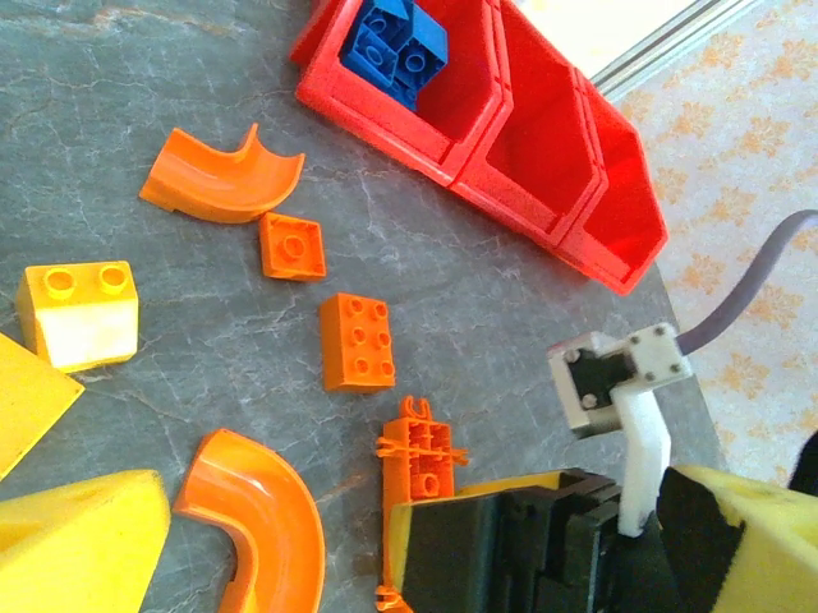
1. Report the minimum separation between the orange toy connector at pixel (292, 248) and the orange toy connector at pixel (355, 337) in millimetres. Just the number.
11
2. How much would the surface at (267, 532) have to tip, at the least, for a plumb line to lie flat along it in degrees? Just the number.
85
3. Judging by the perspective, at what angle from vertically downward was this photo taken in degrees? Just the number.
48
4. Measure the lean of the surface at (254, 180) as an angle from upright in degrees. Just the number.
80
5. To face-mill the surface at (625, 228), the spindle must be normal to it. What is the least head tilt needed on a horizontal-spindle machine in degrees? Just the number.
3
